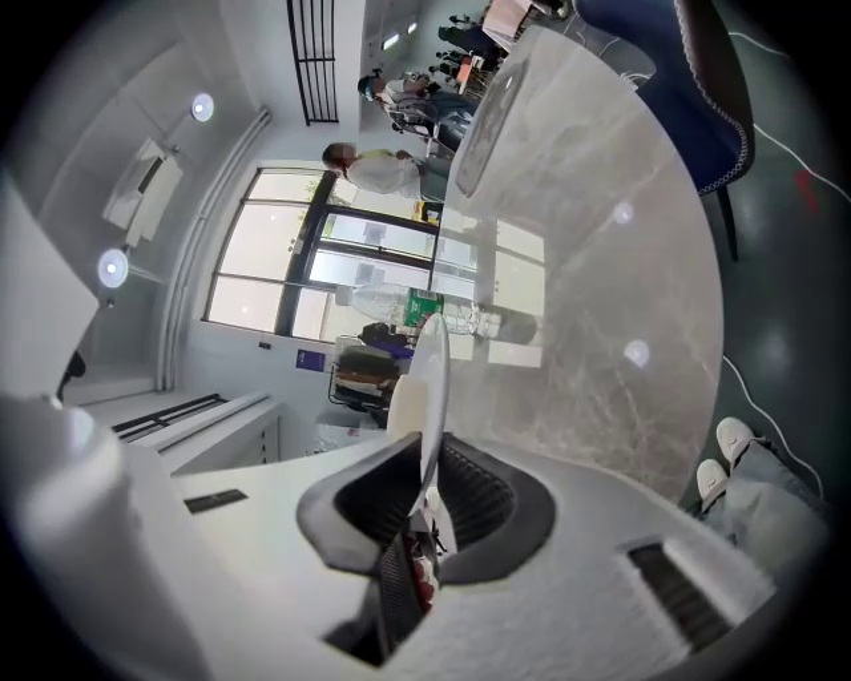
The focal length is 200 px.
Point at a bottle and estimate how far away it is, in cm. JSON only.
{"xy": [391, 303], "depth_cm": 29.1}
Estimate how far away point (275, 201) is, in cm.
300.3
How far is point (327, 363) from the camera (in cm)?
294.0
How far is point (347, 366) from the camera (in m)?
2.771
